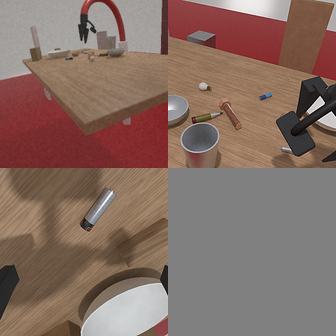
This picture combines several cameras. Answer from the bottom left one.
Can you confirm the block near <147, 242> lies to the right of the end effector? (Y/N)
Y
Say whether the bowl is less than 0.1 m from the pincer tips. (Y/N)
N
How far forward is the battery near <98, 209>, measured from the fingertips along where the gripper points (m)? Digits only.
0.078
